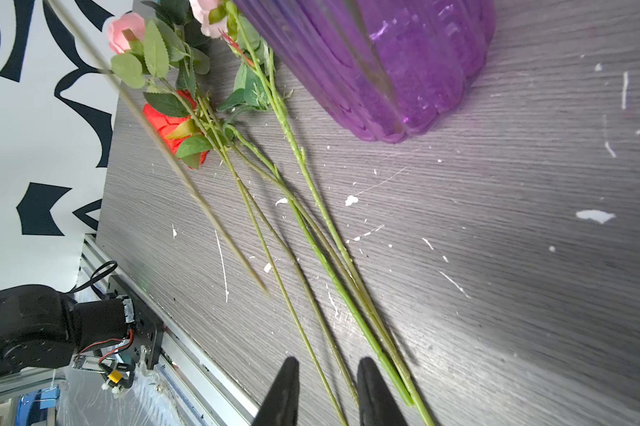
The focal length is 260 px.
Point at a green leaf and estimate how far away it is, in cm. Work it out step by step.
Pixel: (126, 64)
Edges: (115, 55), (144, 83)
Apparent span = √((144 − 115)² + (83 − 55)²) = 40 px
Actual span ≈ 4.6 cm
Depth = focal length × actual span / apparent span = 260 × 4.6 / 40 = 29.9 cm
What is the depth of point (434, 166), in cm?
17.3
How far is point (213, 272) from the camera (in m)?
0.30
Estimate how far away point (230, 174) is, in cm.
30.1
